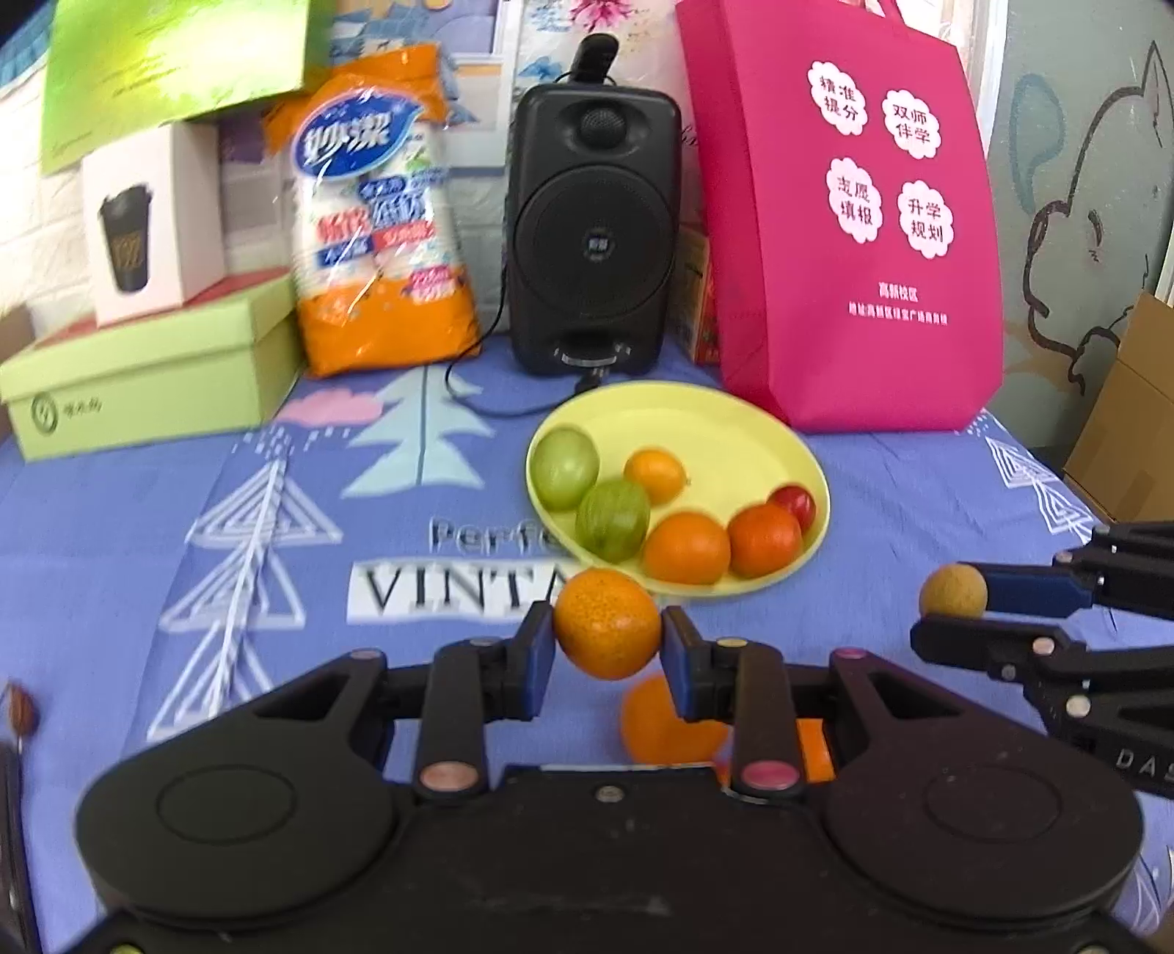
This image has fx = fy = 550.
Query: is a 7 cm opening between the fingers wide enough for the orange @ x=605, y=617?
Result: yes
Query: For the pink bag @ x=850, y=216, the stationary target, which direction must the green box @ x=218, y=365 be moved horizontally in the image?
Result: right
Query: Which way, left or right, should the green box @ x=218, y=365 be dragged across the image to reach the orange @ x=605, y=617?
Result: right
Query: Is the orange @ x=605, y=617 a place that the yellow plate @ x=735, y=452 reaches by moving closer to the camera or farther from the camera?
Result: closer
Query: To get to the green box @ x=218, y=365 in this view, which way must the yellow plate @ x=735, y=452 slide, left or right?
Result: left
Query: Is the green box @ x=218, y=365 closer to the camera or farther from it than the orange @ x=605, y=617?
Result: farther
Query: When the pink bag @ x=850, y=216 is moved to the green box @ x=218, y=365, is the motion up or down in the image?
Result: down
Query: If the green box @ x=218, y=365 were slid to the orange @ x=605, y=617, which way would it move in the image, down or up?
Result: down
